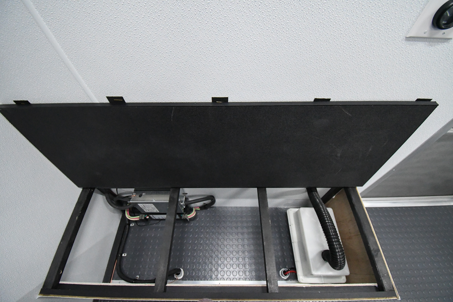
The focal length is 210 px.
**Verify: width of the black painted frame rail @ (267, 242) > 2 centimeters?**
Yes.

**Grasp planning: width of the white plastic water tank in centimetres? No need to be exact. Leave out the unit.**
27

**From this vantage point, how far off is the black painted frame rail @ (267, 242) in centimetres? No need to be exact. Leave out the unit.**
85

**what is distance between the white plastic water tank @ (312, 247) and the black corrugated hose @ (328, 231)
Report lengths in centimetres. No need to be exact. Leave out the unit.**
17

**Work out how far the black corrugated hose @ (328, 231) is from the camera's viewpoint. Report lengths in centimetres. No need to be exact. Leave out the unit.**
97

